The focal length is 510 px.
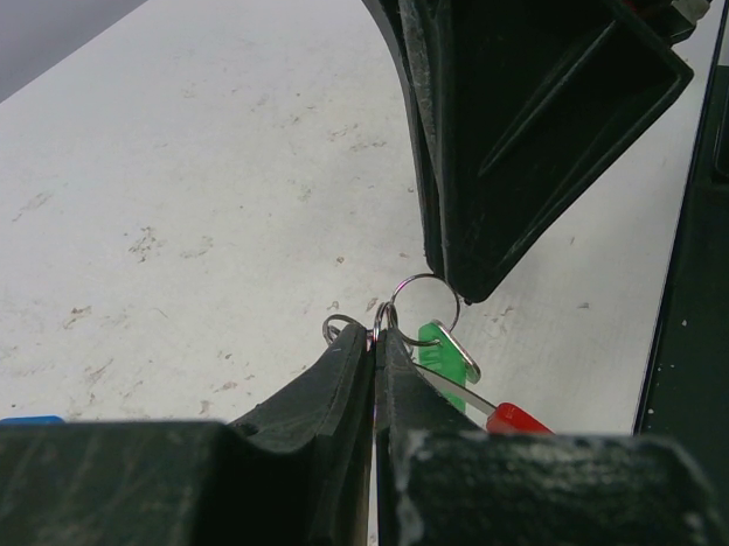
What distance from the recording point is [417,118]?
0.16 meters

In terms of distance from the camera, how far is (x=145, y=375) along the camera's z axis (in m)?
0.31

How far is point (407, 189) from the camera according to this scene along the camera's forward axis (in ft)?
1.22

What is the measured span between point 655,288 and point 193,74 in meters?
0.50

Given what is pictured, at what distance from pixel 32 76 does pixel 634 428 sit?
740 millimetres

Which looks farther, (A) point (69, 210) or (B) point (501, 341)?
(A) point (69, 210)

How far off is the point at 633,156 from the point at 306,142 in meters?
0.26

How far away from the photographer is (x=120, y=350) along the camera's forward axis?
330 mm

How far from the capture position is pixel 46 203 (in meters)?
0.45

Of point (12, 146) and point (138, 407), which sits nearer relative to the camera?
point (138, 407)

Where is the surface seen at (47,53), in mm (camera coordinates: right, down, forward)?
(-400, -278, 656)

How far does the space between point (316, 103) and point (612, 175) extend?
0.874 feet

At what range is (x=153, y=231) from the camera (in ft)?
1.30

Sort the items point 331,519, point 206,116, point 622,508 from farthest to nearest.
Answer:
point 206,116 → point 331,519 → point 622,508

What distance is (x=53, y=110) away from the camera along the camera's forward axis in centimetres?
55.9

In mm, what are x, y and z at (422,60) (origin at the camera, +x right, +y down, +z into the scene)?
(16, -57, 134)

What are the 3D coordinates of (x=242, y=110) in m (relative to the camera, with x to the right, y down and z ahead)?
(-0.115, -0.154, 0.485)

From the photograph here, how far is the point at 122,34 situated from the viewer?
2.156 ft

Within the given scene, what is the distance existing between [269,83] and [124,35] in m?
0.28

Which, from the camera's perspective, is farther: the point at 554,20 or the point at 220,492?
the point at 554,20

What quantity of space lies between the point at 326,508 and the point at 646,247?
0.971 feet

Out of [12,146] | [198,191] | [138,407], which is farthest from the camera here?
[12,146]

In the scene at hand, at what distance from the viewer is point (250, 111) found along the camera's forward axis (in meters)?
0.48
